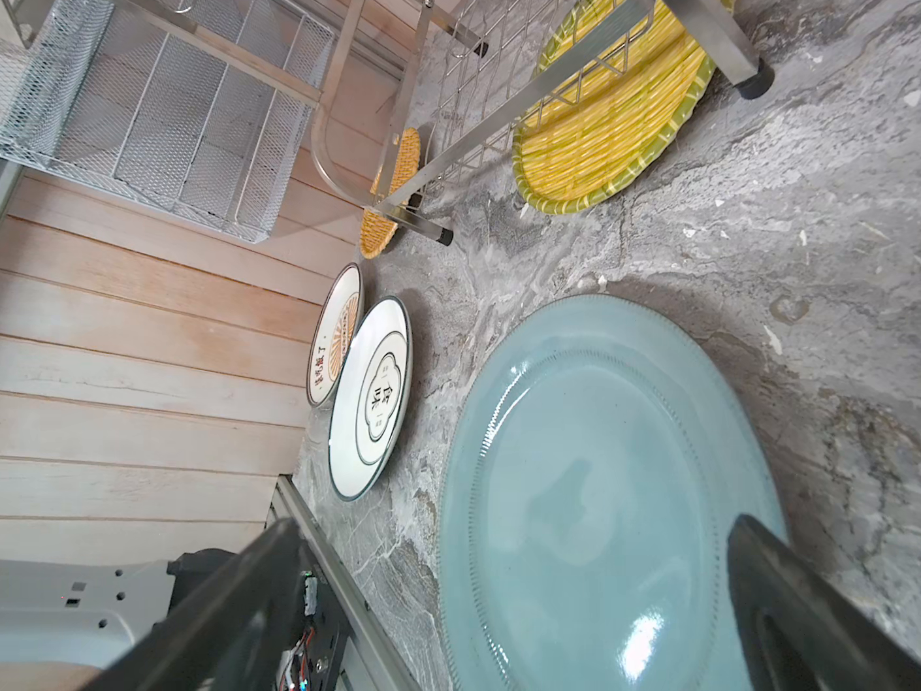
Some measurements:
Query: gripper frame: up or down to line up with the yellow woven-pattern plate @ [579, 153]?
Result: up
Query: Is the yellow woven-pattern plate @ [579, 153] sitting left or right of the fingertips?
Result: right
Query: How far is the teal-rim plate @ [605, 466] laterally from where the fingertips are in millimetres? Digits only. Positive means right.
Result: 50
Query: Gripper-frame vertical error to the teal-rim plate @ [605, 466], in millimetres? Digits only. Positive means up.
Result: -88
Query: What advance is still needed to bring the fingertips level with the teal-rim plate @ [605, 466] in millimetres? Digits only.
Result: 100
